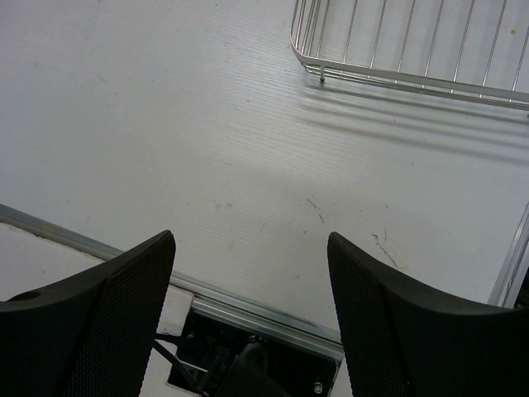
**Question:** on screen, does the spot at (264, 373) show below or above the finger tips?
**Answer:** Below

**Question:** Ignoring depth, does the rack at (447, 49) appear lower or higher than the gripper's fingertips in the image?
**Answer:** Higher

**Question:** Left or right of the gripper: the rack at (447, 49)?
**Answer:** Right

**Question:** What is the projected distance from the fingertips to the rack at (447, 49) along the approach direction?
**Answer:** 28.6 cm

